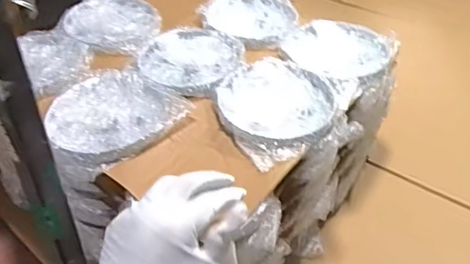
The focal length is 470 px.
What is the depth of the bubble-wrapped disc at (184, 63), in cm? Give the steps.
Edges: (136, 62), (243, 61)
Physical span ≈ 14.3 cm
Span in the image = sqrt((243 - 136)^2 + (62 - 61)^2) = 107 px
Depth = focal length * physical span / span in the image = 470 * 14.3 / 107 = 62.8 cm
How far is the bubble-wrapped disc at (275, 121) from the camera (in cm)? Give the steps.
Edges: (241, 149), (325, 81)
Physical span ≈ 12.9 cm
Span in the image = sqrt((325 - 241)^2 + (149 - 81)^2) = 108 px
Depth = focal length * physical span / span in the image = 470 * 12.9 / 108 = 56.1 cm
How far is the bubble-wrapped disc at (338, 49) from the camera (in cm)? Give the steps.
Edges: (285, 37), (391, 61)
Physical span ≈ 14.9 cm
Span in the image = sqrt((391 - 285)^2 + (61 - 37)^2) = 109 px
Depth = focal length * physical span / span in the image = 470 * 14.9 / 109 = 64.2 cm
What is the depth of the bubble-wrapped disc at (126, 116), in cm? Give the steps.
Edges: (53, 147), (172, 90)
Physical span ≈ 15.3 cm
Span in the image = sqrt((172 - 53)^2 + (147 - 90)^2) = 132 px
Depth = focal length * physical span / span in the image = 470 * 15.3 / 132 = 54.5 cm
